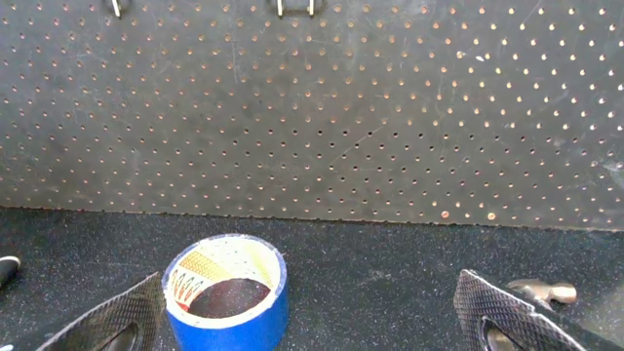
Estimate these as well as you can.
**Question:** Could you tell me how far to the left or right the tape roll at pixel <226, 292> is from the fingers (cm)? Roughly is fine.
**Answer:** left by 7

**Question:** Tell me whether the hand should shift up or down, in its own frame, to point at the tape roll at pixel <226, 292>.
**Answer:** down

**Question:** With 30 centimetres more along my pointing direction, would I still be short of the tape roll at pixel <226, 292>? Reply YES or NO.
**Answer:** NO.

